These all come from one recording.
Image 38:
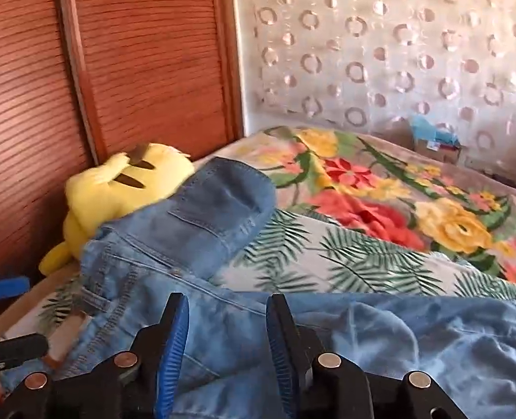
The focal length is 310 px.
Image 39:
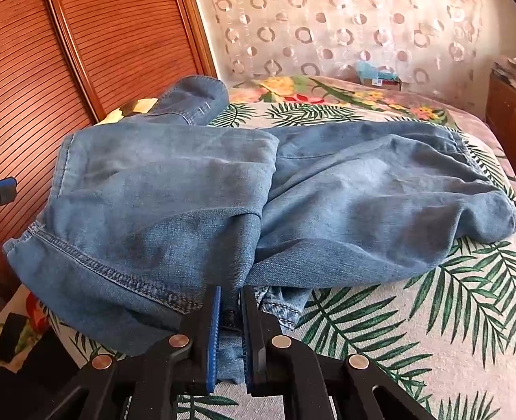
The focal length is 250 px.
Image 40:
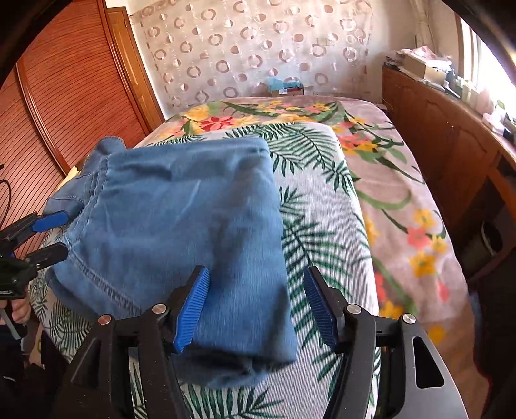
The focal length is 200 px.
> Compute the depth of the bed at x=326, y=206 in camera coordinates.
0.202 m
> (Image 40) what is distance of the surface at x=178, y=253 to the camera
0.153 m
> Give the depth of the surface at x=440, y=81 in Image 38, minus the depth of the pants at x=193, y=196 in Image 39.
1.322 m
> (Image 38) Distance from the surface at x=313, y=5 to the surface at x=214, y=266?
1.980 m
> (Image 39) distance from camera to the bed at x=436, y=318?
0.131 m
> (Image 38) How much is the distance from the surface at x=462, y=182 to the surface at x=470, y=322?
1.057 m
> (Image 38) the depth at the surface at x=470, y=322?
0.263 m
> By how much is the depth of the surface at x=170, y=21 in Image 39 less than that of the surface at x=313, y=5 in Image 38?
0.739 m
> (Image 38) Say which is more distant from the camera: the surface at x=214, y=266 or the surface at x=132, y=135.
the surface at x=132, y=135
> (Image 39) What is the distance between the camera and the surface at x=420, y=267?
0.156 m
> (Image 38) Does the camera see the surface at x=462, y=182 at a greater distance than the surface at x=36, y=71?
yes
